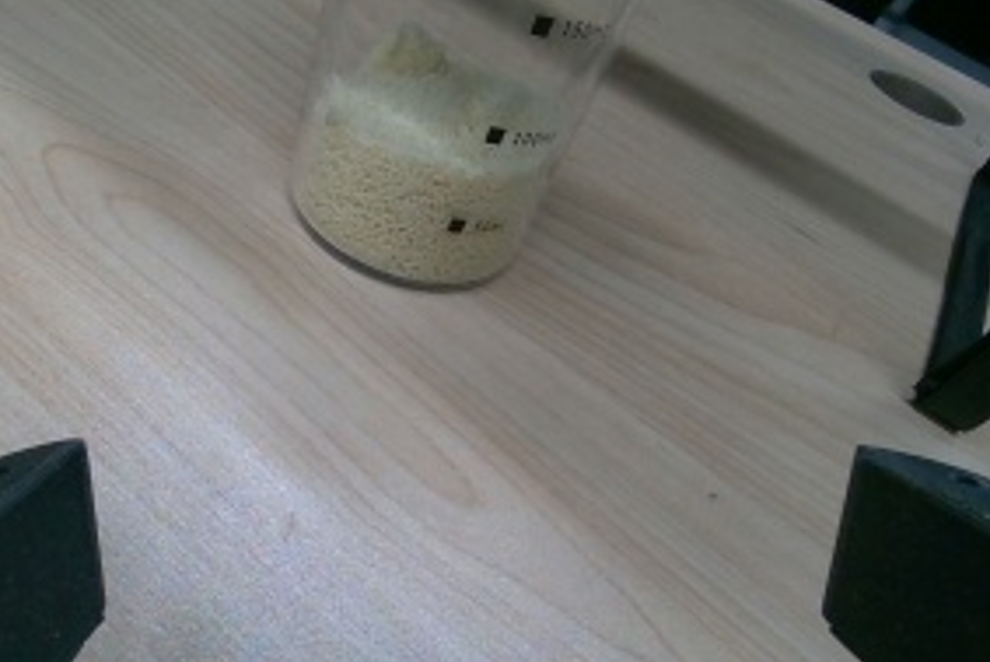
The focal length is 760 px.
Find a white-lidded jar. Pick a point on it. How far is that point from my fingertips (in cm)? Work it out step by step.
Where the fingertips would meet: pixel (454, 457), depth ≈ 11.2 cm
White-lidded jar: pixel (453, 78), depth ≈ 13.9 cm
Forward = object depth − fingertip depth = 13.9 − 11.2 = 2.7 cm
Right of the fingertips ≈ 0.2 cm
Down from the fingertips ≈ -6.8 cm
Total distance = √(forward² + right² + down²) = √(2.7² + 0.2² + (-6.8)²) = 7.3 cm
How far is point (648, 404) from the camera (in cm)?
17.0
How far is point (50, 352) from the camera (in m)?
0.136
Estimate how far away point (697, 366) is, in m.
0.184
